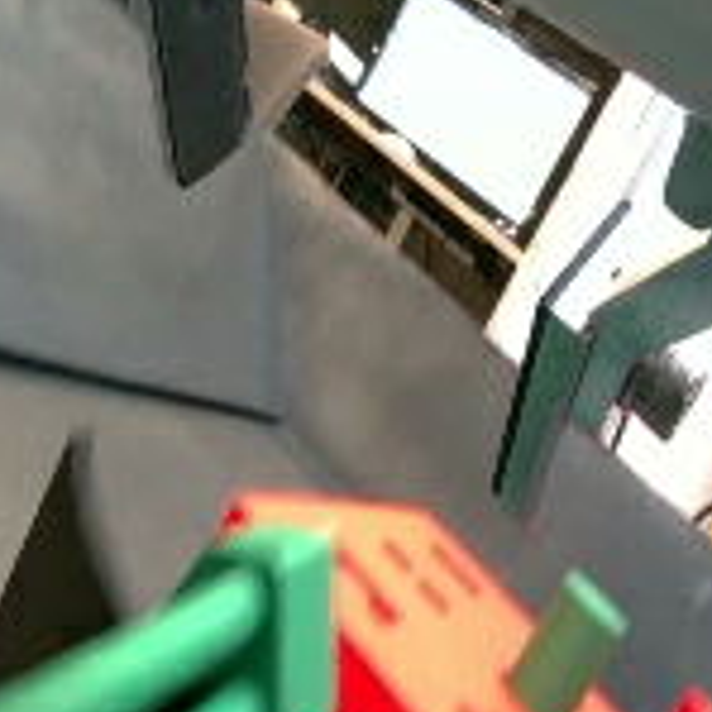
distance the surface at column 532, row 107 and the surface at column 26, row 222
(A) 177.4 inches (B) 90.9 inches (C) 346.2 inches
B
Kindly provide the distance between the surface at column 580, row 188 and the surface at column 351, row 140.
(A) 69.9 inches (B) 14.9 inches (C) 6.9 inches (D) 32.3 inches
A
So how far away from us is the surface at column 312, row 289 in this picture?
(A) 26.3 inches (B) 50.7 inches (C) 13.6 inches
A
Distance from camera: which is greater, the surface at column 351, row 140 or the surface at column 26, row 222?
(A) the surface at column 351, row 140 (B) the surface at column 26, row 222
A
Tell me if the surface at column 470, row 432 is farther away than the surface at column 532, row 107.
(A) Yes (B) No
B
